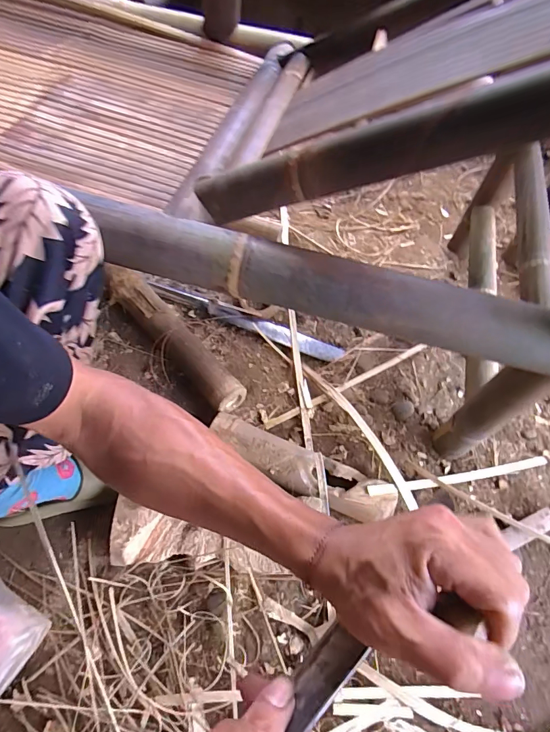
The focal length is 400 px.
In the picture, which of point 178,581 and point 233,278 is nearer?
point 233,278

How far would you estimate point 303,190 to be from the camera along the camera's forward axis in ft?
1.411

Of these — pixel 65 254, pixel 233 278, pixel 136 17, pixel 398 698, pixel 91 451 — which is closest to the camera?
pixel 91 451

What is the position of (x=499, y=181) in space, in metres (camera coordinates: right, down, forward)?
(0.446, -0.366, 0.787)

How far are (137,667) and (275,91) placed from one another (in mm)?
809

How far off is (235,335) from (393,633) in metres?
0.667

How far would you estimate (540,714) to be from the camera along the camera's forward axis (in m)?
0.527

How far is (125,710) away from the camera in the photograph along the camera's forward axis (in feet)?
1.602

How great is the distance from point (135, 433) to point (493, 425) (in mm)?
499

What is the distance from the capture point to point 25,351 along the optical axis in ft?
0.859

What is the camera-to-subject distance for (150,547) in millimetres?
557

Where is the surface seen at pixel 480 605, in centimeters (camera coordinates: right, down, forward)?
(9.7, 11.3, 18.4)

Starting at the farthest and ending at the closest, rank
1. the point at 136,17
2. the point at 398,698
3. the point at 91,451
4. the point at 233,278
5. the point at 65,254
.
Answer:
the point at 136,17, the point at 398,698, the point at 233,278, the point at 65,254, the point at 91,451

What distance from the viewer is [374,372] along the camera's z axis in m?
0.759

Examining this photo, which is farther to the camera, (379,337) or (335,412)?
(379,337)

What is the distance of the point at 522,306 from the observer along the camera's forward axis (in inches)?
16.62

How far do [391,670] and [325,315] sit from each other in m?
0.500

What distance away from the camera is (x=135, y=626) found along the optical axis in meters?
0.544

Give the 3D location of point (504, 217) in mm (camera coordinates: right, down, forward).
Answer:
(578, -374, 998)

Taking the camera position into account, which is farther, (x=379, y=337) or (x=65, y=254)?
(x=379, y=337)

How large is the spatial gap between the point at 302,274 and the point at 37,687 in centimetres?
60.9

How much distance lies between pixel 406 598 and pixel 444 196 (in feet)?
3.539

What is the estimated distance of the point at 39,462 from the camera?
53.4 cm
